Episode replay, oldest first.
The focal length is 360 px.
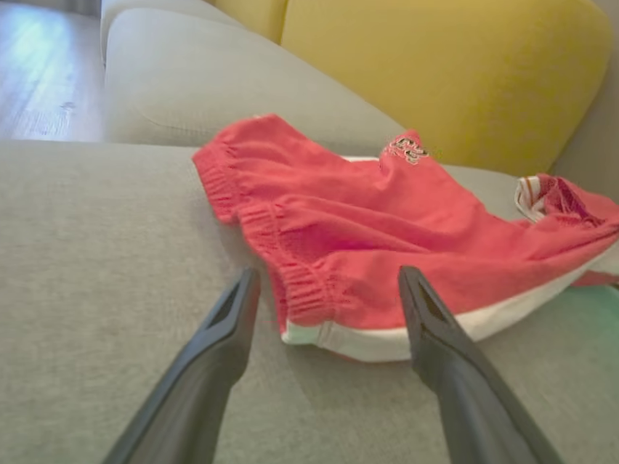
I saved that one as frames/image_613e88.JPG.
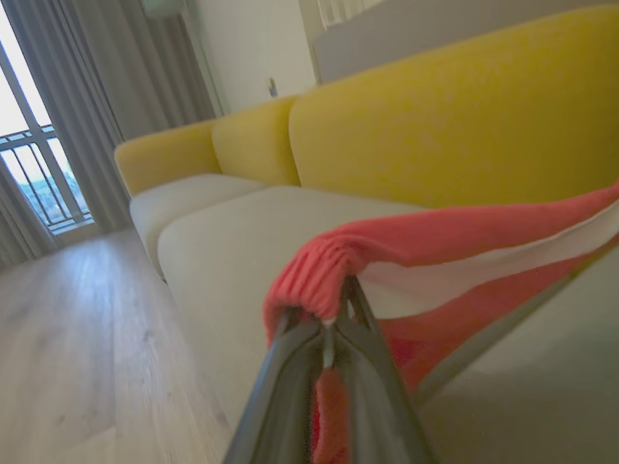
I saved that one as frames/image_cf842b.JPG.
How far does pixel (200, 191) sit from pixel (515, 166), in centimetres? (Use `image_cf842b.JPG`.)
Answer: Roughly 136.9 centimetres.
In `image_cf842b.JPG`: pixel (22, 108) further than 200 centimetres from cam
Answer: Yes.
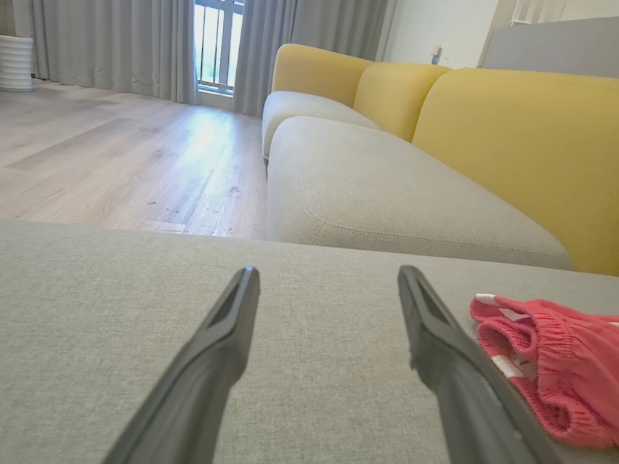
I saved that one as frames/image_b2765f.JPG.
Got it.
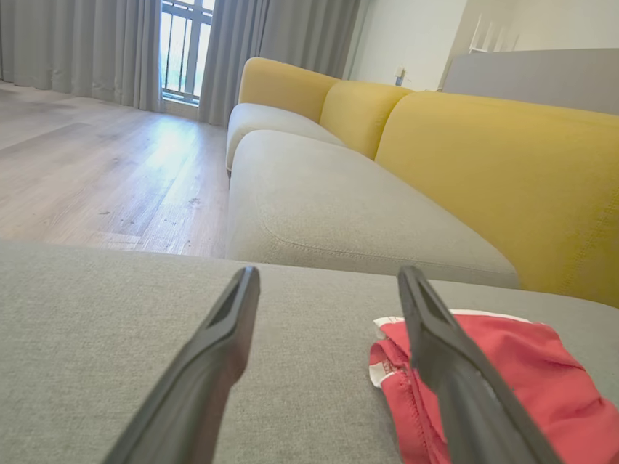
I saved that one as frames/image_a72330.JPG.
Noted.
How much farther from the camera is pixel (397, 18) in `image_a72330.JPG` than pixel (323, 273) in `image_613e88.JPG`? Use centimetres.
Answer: 226.8 centimetres.
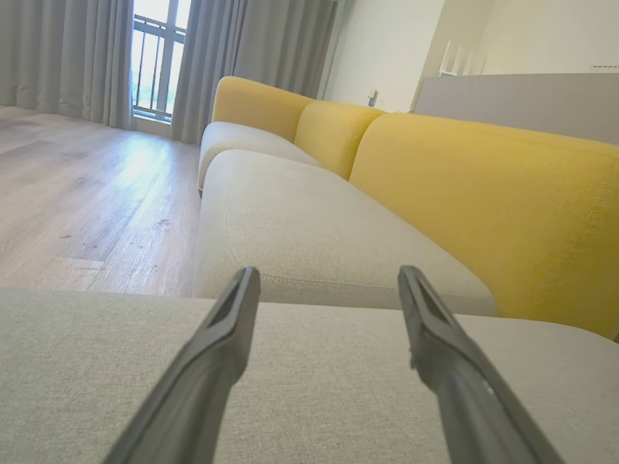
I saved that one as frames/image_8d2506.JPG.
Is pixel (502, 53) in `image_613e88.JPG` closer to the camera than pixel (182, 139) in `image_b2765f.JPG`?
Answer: Yes.
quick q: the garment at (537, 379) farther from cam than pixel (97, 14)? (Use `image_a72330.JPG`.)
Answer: No.
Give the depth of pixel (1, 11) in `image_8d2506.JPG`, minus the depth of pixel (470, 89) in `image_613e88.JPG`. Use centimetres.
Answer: 207.6 centimetres.
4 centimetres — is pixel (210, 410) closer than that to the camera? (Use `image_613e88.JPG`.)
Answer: No.
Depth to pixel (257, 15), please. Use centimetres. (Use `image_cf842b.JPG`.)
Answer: Roughly 195.3 centimetres.
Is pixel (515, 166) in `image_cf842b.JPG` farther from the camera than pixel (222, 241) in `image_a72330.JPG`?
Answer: No.
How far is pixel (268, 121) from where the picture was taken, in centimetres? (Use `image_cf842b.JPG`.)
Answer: Roughly 157.8 centimetres.
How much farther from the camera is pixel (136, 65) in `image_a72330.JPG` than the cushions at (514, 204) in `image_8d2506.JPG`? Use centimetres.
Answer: 242.5 centimetres.
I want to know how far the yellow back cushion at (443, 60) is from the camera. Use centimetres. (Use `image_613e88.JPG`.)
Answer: Roughly 73.8 centimetres.
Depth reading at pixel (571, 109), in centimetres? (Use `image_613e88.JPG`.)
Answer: Roughly 71.0 centimetres.
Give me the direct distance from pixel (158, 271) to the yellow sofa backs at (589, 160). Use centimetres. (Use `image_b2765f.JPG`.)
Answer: Roughly 84.0 centimetres.
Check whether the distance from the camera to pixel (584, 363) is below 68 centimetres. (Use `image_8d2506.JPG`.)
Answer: Yes.
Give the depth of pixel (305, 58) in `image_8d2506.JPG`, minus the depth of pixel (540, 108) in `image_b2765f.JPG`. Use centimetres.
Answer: 255.5 centimetres.
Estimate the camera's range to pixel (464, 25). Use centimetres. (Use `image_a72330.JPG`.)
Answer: Roughly 169.2 centimetres.
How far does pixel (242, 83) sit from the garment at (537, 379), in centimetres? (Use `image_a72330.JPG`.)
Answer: Roughly 278.0 centimetres.
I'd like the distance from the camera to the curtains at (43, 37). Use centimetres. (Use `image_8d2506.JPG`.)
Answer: Roughly 290.0 centimetres.
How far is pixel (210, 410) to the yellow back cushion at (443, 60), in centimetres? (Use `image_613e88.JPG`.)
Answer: Roughly 83.3 centimetres.
